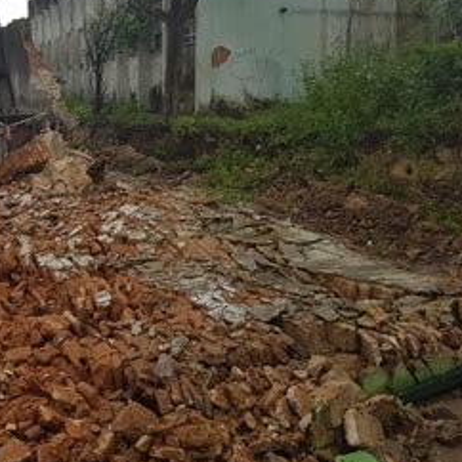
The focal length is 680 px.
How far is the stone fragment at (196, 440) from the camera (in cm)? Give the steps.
Edge pixels: (173, 436), (225, 436)
True size ≈ 25.9 cm
Size in pixels = 225 - 173 = 52 px
Depth = focal length · true size / size in pixels = 680 · 25.9 / 52 = 338.7 cm
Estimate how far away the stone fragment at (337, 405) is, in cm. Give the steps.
Edge pixels: (353, 382), (323, 420)
True size ≈ 27.3 cm
Size in pixels = √((353 - 323)² + (420 - 382)²) = 48 px
Depth = focal length · true size / size in pixels = 680 · 27.3 / 48 = 386.8 cm
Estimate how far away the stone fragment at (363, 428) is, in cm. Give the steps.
Edge pixels: (343, 429), (383, 429)
True size ≈ 21.9 cm
Size in pixels = 383 - 343 = 40 px
Depth = focal length · true size / size in pixels = 680 · 21.9 / 40 = 372.3 cm
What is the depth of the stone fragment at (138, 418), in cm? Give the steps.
Edge pixels: (119, 410), (153, 433)
True size ≈ 20.7 cm
Size in pixels = √((153 - 119)² + (433 - 410)²) = 41 px
Depth = focal length · true size / size in pixels = 680 · 20.7 / 41 = 343.3 cm
